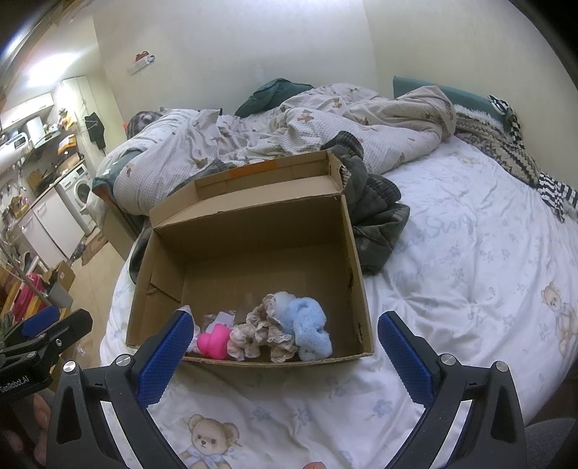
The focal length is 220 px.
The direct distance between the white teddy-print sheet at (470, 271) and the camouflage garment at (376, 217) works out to 18.3 centimetres.
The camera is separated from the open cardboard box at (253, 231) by 30.9 centimetres.
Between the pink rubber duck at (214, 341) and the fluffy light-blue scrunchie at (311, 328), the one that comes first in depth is the fluffy light-blue scrunchie.
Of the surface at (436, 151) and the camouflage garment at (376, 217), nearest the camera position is the camouflage garment at (376, 217).
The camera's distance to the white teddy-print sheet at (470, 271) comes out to 26.3 centimetres.
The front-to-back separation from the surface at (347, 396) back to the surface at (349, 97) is 84.4 centimetres.
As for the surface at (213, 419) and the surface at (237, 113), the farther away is the surface at (237, 113).
